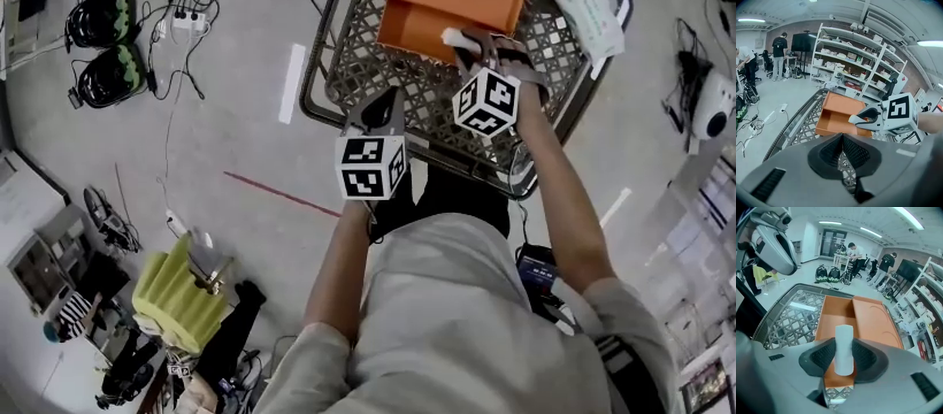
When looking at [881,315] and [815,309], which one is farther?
[815,309]

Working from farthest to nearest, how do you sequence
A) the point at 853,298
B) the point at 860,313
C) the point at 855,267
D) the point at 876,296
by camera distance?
the point at 855,267 > the point at 876,296 > the point at 853,298 > the point at 860,313

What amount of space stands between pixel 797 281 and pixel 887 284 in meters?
3.27

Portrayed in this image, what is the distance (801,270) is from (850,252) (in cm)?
354.6

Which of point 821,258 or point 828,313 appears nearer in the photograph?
point 828,313

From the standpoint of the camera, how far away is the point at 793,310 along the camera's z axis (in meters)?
0.22

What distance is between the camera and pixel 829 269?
2.55 meters

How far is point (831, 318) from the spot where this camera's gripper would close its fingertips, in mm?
116

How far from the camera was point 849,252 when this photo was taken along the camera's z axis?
127.30 inches

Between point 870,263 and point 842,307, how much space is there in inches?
217.11

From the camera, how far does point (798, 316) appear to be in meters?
0.21

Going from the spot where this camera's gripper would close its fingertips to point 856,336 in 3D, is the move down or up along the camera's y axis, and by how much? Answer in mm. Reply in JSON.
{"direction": "down", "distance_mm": 37}

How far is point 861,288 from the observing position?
195.8cm

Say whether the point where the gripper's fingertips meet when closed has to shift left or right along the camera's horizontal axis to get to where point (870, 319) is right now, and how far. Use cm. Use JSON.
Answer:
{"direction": "right", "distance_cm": 9.1}

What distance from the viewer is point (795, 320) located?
0.661 feet

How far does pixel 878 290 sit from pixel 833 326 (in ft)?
8.87

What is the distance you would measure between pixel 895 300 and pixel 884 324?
2.98m

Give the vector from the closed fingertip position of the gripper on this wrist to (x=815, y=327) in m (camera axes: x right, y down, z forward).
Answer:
(-0.085, 0.010, 0.096)

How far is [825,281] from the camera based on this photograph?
1666 millimetres

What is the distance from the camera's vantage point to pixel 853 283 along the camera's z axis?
2.09m

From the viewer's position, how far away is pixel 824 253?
3.89 meters

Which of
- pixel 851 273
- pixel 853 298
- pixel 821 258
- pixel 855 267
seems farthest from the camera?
pixel 821 258

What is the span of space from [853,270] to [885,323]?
9.240 feet

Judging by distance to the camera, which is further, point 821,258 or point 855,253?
point 821,258

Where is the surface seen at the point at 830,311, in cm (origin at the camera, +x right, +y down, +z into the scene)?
(-3.5, 0.2, 23.1)

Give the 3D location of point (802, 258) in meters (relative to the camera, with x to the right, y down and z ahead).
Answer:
(-2.098, -2.845, 2.439)

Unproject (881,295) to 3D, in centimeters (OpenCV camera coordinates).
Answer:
(159.6, -55.9, 199.1)
